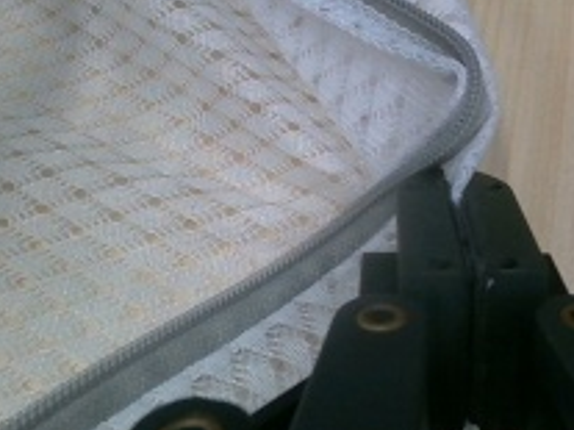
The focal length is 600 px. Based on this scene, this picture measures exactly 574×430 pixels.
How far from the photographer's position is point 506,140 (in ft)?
0.359

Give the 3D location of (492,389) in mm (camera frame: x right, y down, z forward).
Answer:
(26, 22, 75)

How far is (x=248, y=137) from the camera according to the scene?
0.124 m

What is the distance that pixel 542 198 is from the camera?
0.113 metres

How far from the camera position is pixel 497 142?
4.18 inches

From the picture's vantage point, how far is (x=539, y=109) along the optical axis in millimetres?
121

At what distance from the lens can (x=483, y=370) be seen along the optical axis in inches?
2.93

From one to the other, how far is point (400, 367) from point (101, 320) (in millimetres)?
59

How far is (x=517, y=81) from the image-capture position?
12.3cm

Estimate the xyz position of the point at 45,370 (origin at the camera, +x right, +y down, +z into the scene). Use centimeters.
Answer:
(-3.7, 2.4, 10.4)

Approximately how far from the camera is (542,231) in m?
0.110

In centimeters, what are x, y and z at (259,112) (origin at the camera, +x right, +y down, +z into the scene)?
(-0.5, -2.1, 12.5)

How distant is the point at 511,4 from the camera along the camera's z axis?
0.132 meters
